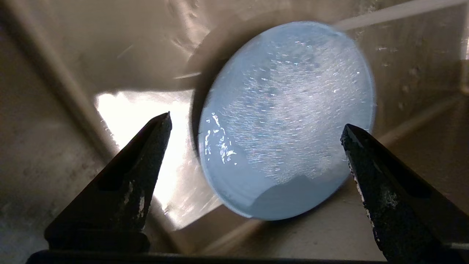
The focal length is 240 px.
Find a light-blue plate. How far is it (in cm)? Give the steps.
Position in the image: (289, 121)
Opposite edges: (205, 178), (367, 63)
Apparent size = sqrt((367 - 205)^2 + (178 - 63)^2) = 199 px
Real size: about 19.9 cm
Depth = focal length * real size / apparent size = 240 * 19.9 / 199 = 24.0 cm
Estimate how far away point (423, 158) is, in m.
0.296
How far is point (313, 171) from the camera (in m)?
0.271
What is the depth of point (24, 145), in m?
0.172
